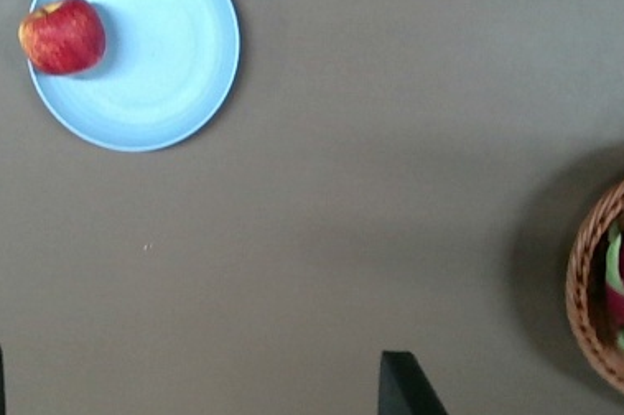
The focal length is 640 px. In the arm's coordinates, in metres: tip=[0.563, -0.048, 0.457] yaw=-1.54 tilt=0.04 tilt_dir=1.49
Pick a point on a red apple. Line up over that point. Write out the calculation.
Red apple: pixel (60, 33)
Going straight down, the gripper lands at: (243, 171)
Gap right in the image ~ -0.153 m
Gap up in the image ~ 0.129 m
Image right, in the arm's axes = (cos(yaw), sin(yaw)) = (cos(-1.54), sin(-1.54)) = (0.031, -1.000)
Image up, in the arm's axes = (-sin(yaw), cos(yaw)) = (1.000, 0.031)
Move = gap right * image right + gap up * image up = -0.153 * (0.031, -1.000) + 0.129 * (1.000, 0.031) = (0.124, 0.157) m
Target = tip + move = (0.563, -0.048) + (0.124, 0.157) = (0.687, 0.109) m
Length of the move = sqrt(0.124**2 + 0.157**2) = 0.200 m
Lined up to begin with (within 0.02 m)? 0.200 >= 0.02, so no
